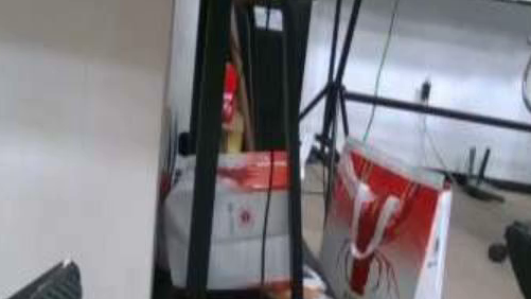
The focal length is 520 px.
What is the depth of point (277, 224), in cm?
100.4
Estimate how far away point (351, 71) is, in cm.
285.2
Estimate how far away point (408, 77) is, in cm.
290.2
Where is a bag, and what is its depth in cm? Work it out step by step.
Location: (386, 228)
Endpoints: (324, 231), (444, 255)
Apparent size = √((444 − 324)² + (255 − 231)²) = 122 px
True size ≈ 29.8 cm
Depth = focal length × true size / apparent size = 520 × 29.8 / 122 = 127.0 cm
